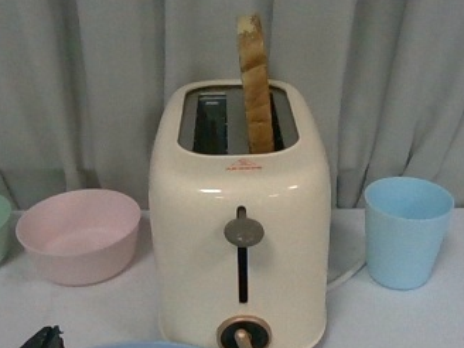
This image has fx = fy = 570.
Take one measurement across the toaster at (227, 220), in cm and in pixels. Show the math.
Actual span ≈ 12.3 cm
Edges: (150, 220), (328, 220)
Span in pixels = 328 − 150 = 178 px
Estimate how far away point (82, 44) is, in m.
0.512
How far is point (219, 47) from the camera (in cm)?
51.7
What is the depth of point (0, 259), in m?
0.554
